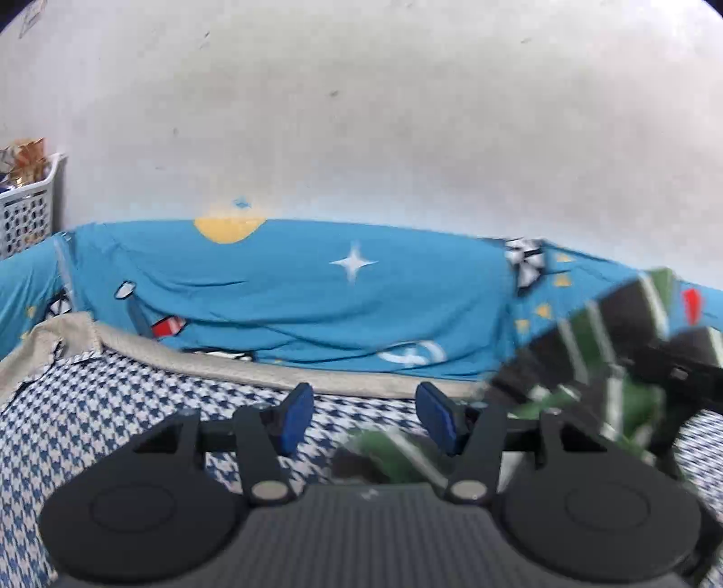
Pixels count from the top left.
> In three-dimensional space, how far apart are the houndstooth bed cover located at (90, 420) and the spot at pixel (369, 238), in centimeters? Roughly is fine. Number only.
40
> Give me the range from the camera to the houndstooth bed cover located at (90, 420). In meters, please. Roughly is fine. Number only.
0.27
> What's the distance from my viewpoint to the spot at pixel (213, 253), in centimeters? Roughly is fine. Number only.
40
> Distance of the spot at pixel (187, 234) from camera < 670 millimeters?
yep
